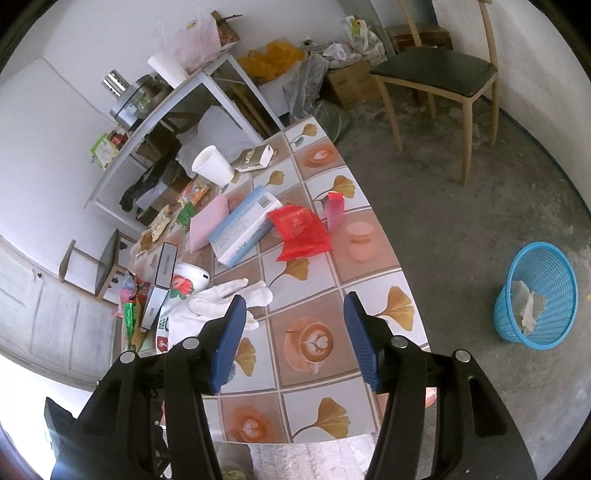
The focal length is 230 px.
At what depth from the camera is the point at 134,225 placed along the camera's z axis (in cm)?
133.2

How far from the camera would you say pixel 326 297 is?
0.833ft

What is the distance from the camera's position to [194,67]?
609 millimetres

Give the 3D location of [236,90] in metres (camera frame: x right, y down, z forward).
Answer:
(-0.383, -1.054, 1.273)

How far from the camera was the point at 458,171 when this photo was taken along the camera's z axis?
0.711 meters

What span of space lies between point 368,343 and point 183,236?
520mm

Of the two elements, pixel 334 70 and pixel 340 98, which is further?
pixel 340 98

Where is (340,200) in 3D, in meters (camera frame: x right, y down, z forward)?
(0.067, -0.060, 0.309)

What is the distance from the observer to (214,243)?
1.196 ft

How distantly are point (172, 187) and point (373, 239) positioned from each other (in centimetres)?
138.0

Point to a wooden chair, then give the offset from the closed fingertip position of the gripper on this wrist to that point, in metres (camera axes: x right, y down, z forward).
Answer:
(436, 74), offset (0.449, -0.566, 0.322)

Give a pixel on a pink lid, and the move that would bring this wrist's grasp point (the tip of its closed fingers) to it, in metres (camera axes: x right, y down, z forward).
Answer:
[358,234], offset (0.083, -0.048, 0.153)

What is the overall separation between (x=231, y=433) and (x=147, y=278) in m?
0.458

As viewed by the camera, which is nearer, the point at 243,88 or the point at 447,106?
the point at 447,106

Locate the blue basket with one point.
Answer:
(535, 295)

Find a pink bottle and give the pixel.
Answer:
[334, 210]

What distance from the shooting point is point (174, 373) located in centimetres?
5.7

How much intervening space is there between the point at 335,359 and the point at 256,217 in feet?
0.747

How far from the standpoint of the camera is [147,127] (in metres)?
0.757

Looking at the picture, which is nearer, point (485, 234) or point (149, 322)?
point (149, 322)

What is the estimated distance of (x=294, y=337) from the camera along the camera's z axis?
9.77 inches
